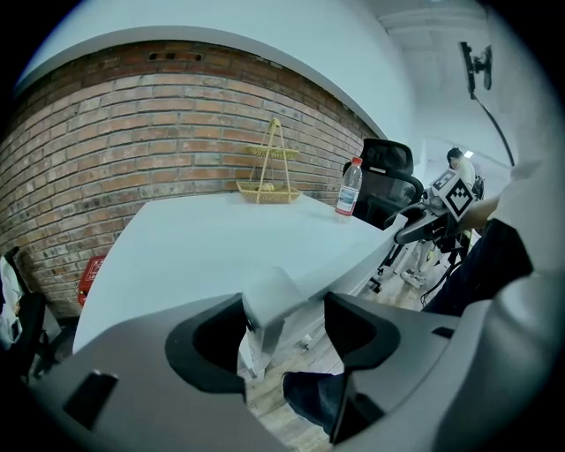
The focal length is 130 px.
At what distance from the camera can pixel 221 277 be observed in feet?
0.618

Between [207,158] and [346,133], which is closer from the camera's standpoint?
[207,158]

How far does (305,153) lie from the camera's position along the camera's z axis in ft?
2.521

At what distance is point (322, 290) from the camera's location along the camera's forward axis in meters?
0.089

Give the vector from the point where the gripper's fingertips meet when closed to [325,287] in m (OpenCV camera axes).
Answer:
(0.021, -0.010, -0.020)

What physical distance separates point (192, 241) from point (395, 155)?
0.922m

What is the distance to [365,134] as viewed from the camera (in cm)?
101.4

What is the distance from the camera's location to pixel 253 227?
344 mm

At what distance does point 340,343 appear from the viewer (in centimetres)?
6.4

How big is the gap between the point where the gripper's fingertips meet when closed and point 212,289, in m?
0.130

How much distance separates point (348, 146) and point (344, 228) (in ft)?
3.040

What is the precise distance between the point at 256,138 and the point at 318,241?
1.883 ft

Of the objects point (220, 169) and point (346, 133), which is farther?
point (346, 133)

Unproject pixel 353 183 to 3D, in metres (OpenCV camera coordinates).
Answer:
(0.218, -0.144, 0.387)

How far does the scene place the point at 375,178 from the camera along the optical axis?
2.162 ft

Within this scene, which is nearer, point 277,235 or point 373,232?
point 277,235

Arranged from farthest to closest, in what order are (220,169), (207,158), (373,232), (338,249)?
(220,169) → (207,158) → (373,232) → (338,249)

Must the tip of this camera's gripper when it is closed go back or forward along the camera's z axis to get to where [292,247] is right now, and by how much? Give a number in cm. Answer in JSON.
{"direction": "forward", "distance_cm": 17.8}

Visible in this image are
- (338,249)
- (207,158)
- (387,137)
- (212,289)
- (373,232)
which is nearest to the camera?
(212,289)

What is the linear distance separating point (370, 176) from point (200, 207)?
86.5 centimetres

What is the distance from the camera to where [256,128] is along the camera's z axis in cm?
54.7

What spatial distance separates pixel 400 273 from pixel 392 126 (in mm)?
1768

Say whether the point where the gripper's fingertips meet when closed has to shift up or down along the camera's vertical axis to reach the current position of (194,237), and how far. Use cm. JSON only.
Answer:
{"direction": "up", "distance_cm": 3.4}

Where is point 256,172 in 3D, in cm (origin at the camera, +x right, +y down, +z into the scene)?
(-14.7, -28.8, 65.4)

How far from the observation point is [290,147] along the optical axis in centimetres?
69.3

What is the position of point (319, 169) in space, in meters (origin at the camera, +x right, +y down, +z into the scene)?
(0.243, -0.415, 0.892)

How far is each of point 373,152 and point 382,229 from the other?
46.6cm
